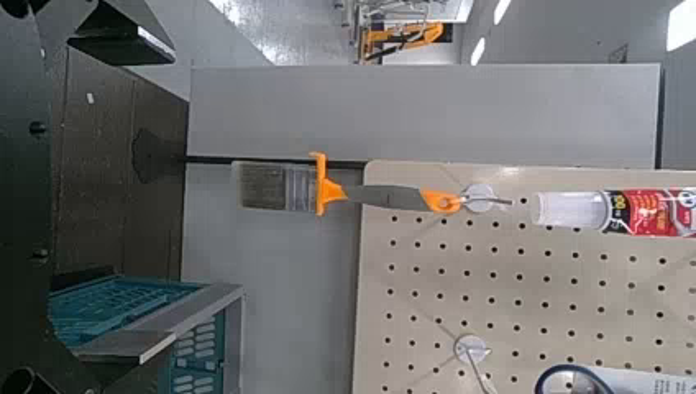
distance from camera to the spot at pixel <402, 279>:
423 mm
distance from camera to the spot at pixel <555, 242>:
397 mm
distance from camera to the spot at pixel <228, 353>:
366 mm
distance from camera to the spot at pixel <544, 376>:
318 mm
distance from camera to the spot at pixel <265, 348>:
484 mm
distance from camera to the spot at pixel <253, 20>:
1871 mm
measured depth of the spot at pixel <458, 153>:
442 mm
